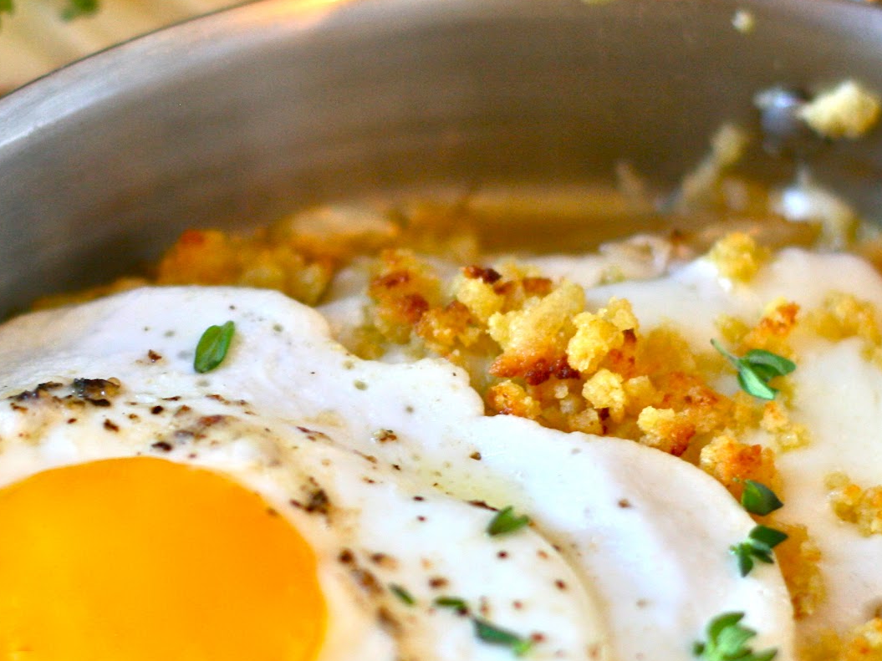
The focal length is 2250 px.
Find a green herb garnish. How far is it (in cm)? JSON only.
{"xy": [486, 627], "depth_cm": 22.1}
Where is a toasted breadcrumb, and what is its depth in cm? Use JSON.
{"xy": [843, 112], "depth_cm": 29.9}
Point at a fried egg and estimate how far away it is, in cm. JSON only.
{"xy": [265, 617], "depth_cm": 21.9}
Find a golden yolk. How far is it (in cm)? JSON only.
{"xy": [121, 613], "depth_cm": 21.9}
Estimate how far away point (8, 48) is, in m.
0.331
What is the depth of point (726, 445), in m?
0.249
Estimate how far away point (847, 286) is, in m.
0.283
